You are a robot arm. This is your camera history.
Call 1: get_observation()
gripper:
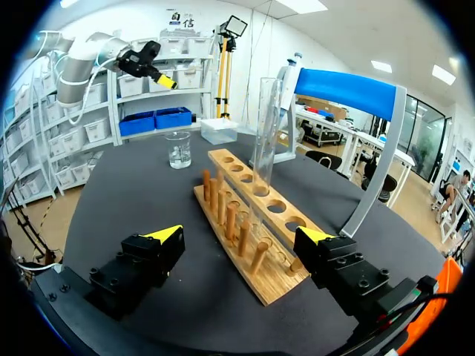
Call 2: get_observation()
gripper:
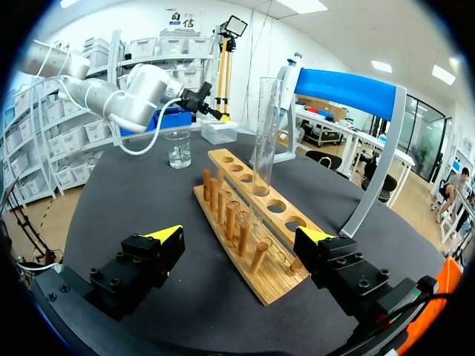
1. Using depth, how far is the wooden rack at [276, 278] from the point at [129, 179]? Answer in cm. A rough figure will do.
39 centimeters.
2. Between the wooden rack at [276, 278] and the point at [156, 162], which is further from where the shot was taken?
The point at [156, 162].
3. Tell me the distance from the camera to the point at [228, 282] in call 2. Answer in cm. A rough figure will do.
16 centimeters.
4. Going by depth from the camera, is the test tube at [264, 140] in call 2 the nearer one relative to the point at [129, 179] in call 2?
Yep.
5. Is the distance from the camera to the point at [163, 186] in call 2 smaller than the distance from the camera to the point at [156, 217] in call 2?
Nope.
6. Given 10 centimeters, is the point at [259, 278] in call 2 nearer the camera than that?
Nope.
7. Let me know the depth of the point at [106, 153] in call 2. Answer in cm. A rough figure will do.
44 centimeters.
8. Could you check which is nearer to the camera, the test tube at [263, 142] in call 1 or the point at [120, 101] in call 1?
The test tube at [263, 142] in call 1.
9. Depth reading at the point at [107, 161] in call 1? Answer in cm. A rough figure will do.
40 centimeters.
